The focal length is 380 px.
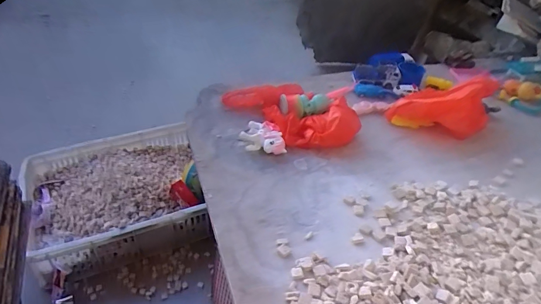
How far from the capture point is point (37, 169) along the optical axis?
1138 millimetres

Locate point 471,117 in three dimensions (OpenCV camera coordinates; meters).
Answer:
(0.392, -0.067, 0.740)

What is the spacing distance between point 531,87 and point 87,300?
47.53 inches

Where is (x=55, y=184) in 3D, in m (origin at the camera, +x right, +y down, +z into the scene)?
(-0.635, 0.096, 1.120)

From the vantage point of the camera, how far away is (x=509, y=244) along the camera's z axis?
55.3cm

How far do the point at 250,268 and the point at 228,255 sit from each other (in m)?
0.037

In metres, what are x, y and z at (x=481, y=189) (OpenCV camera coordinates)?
(0.363, 0.065, 0.652)

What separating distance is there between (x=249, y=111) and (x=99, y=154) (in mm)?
604

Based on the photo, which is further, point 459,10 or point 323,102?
point 459,10

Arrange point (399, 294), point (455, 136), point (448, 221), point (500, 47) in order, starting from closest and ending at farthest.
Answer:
point (399, 294)
point (448, 221)
point (455, 136)
point (500, 47)

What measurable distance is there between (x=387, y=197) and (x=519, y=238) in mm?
191

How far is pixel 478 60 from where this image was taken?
1.032 metres

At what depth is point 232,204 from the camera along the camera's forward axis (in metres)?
0.596

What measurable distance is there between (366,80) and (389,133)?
6.91 inches

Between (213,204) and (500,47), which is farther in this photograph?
(500,47)

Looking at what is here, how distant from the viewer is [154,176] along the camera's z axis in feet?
3.589

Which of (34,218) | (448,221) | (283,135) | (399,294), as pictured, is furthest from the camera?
(34,218)

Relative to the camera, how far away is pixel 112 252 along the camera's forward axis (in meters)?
0.979

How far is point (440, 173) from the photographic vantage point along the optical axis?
683 mm

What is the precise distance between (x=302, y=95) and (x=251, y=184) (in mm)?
226

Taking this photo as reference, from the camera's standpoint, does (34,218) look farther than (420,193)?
Yes

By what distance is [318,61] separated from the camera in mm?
1730

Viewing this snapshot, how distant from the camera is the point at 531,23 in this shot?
104.1cm
